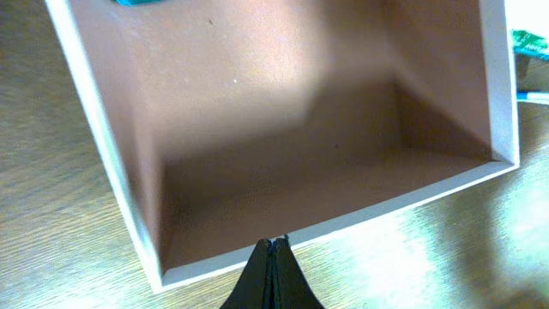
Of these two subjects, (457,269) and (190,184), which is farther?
(457,269)

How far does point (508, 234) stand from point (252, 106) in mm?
285

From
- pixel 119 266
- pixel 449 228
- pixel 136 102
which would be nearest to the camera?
pixel 136 102

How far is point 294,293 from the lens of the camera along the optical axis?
0.060 meters

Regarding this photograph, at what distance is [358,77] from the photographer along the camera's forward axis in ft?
0.723

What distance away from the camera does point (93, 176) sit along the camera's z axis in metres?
0.191

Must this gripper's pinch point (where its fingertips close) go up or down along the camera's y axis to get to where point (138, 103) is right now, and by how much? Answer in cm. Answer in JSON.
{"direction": "up", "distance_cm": 6.6}

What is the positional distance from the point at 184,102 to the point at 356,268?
0.199m

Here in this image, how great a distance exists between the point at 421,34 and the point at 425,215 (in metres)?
0.155

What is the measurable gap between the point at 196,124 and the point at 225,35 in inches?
2.60

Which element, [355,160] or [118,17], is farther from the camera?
[355,160]

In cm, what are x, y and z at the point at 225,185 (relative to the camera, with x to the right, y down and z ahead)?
(-3.8, 2.3, 20.9)

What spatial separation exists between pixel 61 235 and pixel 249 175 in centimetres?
13.6

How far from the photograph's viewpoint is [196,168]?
0.665 feet

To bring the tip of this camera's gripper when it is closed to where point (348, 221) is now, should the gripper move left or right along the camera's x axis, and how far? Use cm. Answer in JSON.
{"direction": "right", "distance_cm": 3.8}

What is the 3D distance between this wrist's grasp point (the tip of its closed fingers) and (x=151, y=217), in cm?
7.1

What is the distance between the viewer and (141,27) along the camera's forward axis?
7.22 inches

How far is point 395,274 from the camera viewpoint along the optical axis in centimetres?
25.4

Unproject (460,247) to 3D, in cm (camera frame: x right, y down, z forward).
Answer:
(17.8, 8.9, 26.6)

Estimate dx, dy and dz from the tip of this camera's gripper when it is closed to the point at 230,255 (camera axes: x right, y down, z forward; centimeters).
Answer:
(-2.1, 1.5, 4.0)

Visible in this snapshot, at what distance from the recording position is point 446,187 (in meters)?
0.151

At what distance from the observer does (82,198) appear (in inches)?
7.51

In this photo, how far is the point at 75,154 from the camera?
0.186 metres

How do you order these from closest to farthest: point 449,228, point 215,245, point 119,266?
point 215,245
point 119,266
point 449,228

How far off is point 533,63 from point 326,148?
21.4 centimetres

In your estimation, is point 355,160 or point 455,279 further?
point 455,279

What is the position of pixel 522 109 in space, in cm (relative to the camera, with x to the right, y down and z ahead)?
(23.3, -4.3, 25.9)
